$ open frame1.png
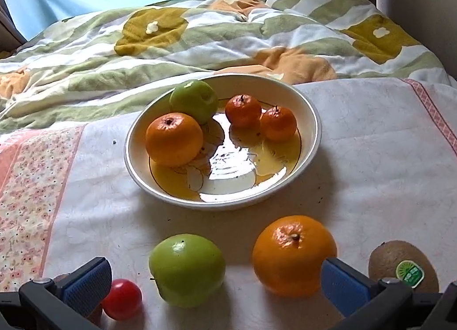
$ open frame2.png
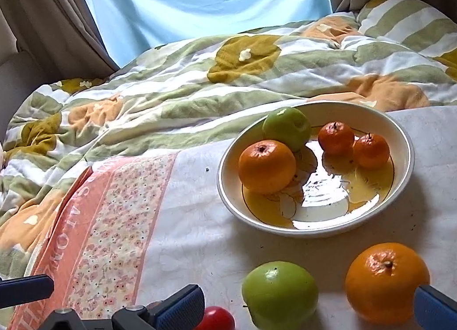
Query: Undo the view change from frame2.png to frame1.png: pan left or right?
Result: left
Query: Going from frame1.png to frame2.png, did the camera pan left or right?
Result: left
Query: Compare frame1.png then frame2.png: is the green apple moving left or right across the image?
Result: right
